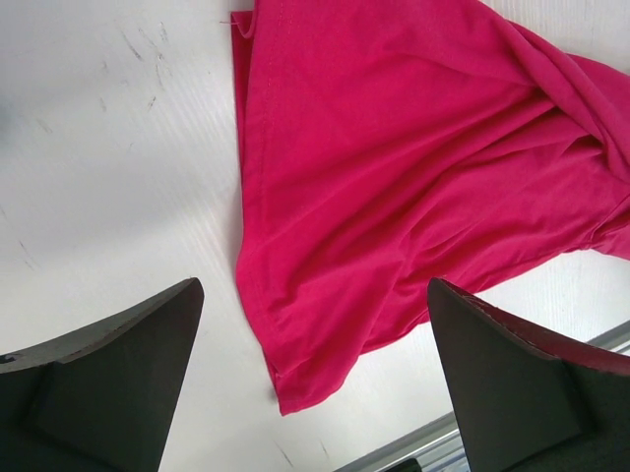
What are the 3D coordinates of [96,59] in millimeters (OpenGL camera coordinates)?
(-131, 108, -225)

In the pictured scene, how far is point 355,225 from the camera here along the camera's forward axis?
1.001 feet

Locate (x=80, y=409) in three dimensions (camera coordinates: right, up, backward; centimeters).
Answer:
(-4.6, -3.3, -7.4)

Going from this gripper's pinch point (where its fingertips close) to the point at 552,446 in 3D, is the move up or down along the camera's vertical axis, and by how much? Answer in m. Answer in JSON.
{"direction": "down", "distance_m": 0.021}

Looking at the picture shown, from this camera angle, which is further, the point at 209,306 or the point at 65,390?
the point at 209,306

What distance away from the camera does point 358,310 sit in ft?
1.11

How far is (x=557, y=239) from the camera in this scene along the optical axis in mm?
388

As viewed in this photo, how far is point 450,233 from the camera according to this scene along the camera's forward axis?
0.33 meters

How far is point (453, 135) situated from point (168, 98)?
0.21 meters

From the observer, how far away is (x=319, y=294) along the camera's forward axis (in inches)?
12.65

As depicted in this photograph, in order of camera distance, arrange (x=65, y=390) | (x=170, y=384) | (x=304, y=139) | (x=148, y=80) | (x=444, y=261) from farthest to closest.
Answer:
(x=444, y=261), (x=304, y=139), (x=148, y=80), (x=170, y=384), (x=65, y=390)

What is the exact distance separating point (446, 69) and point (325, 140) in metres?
0.10

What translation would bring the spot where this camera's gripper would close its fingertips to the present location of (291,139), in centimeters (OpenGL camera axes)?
(-1.7, 9.0, -12.3)

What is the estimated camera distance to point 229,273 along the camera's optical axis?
31.0 centimetres

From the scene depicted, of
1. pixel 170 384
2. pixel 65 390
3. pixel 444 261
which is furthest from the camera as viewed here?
pixel 444 261

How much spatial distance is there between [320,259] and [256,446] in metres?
0.24

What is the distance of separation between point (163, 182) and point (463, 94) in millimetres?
231

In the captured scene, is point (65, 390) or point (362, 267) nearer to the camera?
point (65, 390)

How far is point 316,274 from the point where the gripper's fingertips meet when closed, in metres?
0.16

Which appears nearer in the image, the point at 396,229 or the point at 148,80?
the point at 148,80

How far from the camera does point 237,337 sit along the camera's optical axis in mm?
338

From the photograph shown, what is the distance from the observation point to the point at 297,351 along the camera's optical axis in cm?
35.2

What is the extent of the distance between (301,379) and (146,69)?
28.2 cm

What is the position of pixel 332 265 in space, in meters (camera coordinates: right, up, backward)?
(0.011, -0.019, -0.309)

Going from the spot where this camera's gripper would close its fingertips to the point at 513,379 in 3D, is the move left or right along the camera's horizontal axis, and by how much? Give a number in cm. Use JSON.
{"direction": "right", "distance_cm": 4.5}

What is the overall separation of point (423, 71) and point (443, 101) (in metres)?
0.03

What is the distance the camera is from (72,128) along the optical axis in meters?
0.24
